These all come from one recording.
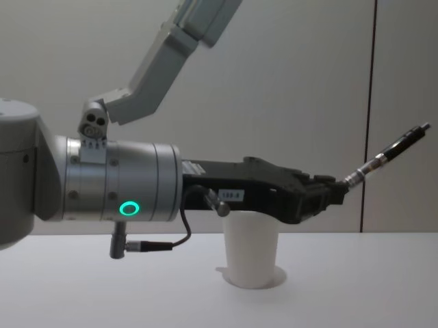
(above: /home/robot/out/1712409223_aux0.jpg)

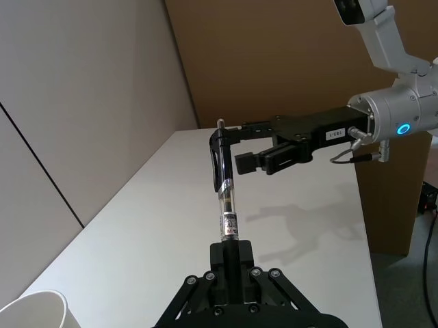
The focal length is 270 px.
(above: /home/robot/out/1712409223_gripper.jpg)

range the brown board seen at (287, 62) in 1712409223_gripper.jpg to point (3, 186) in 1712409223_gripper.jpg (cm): 72.6
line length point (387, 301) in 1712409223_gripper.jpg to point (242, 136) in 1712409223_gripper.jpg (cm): 93.6
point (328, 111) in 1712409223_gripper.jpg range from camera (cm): 31.9
